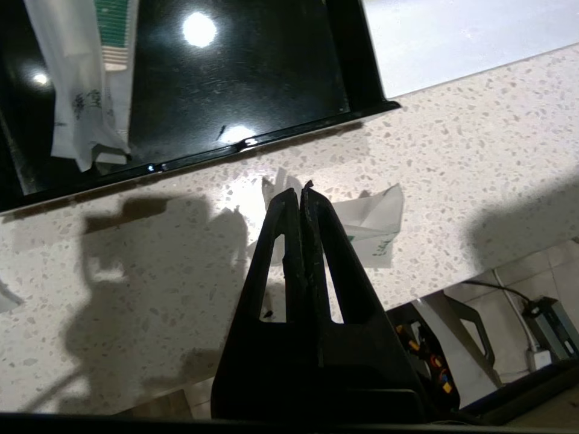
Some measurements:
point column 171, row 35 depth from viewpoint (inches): 9
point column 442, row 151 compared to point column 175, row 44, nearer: point column 175, row 44
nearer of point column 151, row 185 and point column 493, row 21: point column 151, row 185
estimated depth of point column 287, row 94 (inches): 9
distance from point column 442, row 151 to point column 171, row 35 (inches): 7
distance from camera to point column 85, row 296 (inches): 9
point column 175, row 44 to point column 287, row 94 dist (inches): 3
